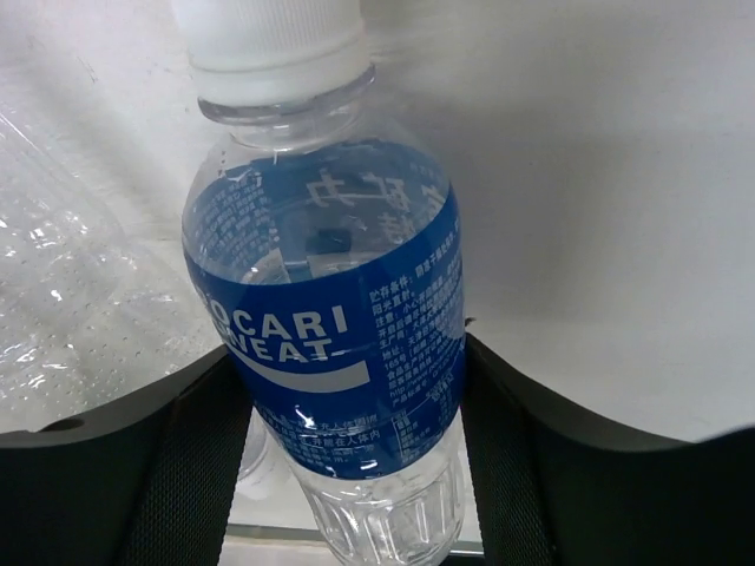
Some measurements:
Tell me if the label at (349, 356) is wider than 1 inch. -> yes
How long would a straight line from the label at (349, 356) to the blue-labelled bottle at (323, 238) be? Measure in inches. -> roughly 1.0 inches
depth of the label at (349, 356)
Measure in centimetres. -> I'd estimate 9.4 centimetres.
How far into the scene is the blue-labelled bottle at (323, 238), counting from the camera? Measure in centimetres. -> 8.7 centimetres.
